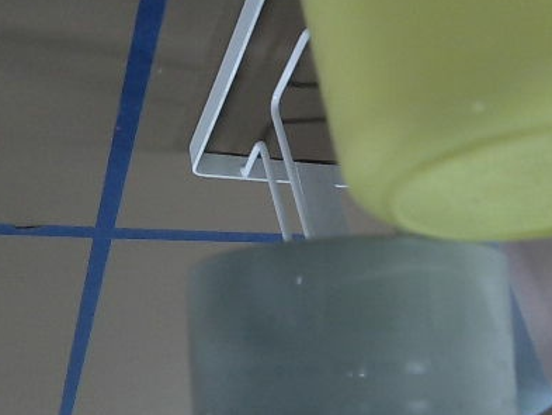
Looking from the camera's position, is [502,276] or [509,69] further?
[502,276]

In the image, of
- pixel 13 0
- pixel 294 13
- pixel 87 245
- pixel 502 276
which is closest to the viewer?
pixel 502 276

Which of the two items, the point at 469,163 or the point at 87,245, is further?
the point at 87,245

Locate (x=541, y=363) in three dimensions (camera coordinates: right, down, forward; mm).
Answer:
(79, 46, 195)

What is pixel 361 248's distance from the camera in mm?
110

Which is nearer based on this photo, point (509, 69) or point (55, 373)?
point (509, 69)

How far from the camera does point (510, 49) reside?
0.077m

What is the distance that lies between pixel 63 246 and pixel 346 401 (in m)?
0.277

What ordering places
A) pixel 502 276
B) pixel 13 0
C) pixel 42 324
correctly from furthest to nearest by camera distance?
pixel 42 324 → pixel 13 0 → pixel 502 276

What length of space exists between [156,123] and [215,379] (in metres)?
0.191

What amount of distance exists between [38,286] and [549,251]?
29.0cm

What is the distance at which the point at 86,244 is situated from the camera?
1.173 feet

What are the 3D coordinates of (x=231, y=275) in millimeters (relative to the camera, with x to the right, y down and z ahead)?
(-8, 12, 116)

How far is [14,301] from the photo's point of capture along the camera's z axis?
389 millimetres

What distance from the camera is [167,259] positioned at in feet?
1.257

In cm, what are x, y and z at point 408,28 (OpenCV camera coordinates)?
(1.7, -2.3, 8.3)

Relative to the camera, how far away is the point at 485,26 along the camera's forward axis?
0.256 ft

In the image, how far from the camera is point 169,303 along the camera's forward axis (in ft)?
1.392

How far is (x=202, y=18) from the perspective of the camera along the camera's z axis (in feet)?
0.823

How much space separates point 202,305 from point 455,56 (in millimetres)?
67

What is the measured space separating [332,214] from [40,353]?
245mm

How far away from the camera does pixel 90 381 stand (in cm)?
49.6

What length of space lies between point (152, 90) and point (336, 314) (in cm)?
19.1
